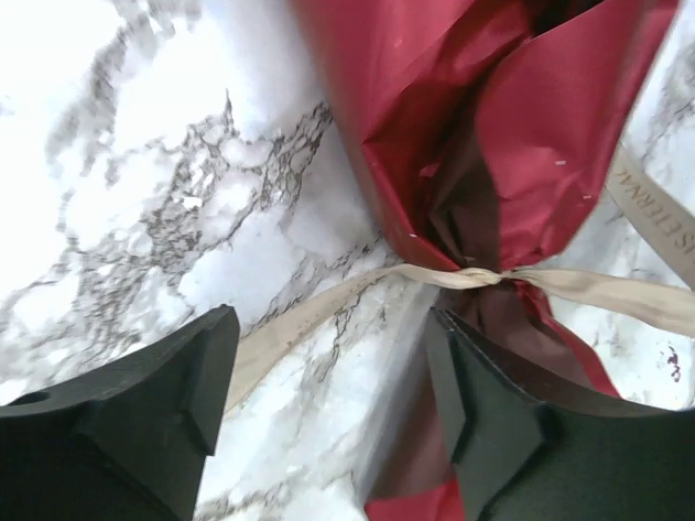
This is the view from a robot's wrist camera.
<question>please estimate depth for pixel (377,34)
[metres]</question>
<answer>~0.157 m.</answer>
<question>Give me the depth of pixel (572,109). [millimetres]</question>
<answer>~170 mm.</answer>
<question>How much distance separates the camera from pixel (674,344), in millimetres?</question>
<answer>~298 mm.</answer>
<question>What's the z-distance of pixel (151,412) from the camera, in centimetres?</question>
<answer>~8.8 cm.</answer>
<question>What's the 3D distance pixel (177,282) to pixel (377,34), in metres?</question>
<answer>~0.138 m.</answer>
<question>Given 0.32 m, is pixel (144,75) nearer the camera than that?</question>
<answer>Yes.</answer>
